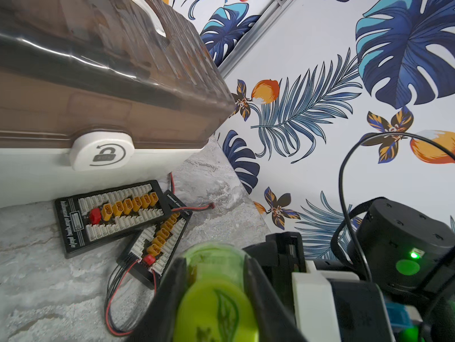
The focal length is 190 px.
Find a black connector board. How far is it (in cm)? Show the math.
Location: (100, 216)
Edges: (108, 188), (119, 238)
Span in pixels = √((119 − 108)² + (238 − 188)²) = 51 px
Actual span ≈ 7.0 cm
Depth = focal length × actual span ÷ span in pixels = 190 × 7.0 ÷ 51 = 26.1 cm
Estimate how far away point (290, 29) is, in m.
0.54
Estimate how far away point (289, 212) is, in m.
0.62
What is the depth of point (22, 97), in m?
0.12
